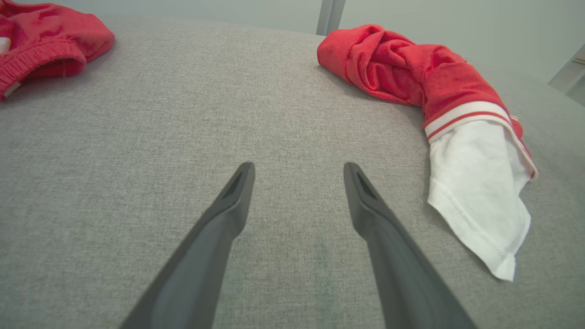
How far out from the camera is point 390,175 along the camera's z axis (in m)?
0.180

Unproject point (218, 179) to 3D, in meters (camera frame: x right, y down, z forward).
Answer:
(-0.052, 0.017, 0.154)

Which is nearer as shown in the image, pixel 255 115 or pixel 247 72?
pixel 255 115

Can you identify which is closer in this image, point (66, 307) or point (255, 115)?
point (66, 307)

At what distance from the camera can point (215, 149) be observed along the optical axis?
169 mm

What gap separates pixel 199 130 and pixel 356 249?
0.145 m

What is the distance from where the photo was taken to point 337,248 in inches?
5.52

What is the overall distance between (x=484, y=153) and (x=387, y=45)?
0.436ft

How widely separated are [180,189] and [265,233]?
0.208 feet

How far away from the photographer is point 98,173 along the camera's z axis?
142 millimetres

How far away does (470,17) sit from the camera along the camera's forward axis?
687 millimetres

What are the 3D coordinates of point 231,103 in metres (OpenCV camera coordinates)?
(-0.057, -0.048, 0.205)

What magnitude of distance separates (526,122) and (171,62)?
1.472ft

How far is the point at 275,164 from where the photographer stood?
0.554ft

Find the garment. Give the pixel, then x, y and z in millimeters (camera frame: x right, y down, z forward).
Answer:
(425, 86), at (127, -67, 211)

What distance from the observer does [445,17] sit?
0.685 metres

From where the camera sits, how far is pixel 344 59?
238 millimetres

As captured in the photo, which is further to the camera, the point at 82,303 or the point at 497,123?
the point at 497,123
